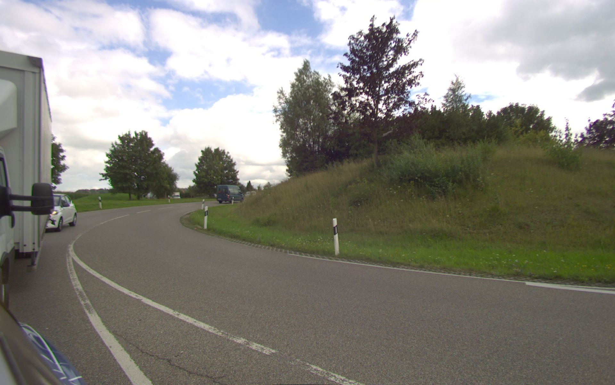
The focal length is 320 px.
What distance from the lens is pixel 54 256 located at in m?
7.78

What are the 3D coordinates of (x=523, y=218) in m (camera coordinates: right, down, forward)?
(7.72, 0.94, 11.20)

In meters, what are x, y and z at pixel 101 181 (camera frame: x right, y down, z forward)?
(-30.43, -1.47, 48.19)

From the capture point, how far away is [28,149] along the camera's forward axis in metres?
4.81

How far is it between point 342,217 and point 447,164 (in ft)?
17.3

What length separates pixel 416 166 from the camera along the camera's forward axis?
15531mm

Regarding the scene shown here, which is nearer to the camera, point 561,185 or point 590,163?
point 561,185

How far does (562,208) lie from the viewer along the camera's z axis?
37.7ft

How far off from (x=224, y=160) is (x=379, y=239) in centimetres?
6440

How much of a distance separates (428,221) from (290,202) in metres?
8.57

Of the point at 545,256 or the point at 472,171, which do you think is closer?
the point at 545,256

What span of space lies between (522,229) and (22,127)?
13.2m

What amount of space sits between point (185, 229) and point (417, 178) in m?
11.3

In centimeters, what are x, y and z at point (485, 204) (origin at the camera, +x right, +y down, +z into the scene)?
(703, 51, 1229)

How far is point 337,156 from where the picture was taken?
30021 millimetres

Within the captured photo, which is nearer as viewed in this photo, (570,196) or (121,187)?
(570,196)

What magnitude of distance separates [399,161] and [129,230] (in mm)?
13020

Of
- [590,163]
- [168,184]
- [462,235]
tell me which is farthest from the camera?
[168,184]

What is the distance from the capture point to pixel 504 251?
9538 mm

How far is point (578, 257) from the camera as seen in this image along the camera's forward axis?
8.62 metres

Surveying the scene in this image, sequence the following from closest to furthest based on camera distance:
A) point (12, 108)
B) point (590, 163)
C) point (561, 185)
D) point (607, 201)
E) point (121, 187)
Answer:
point (12, 108), point (607, 201), point (561, 185), point (590, 163), point (121, 187)

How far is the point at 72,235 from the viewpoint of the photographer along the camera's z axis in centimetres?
1193

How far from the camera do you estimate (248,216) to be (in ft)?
68.4
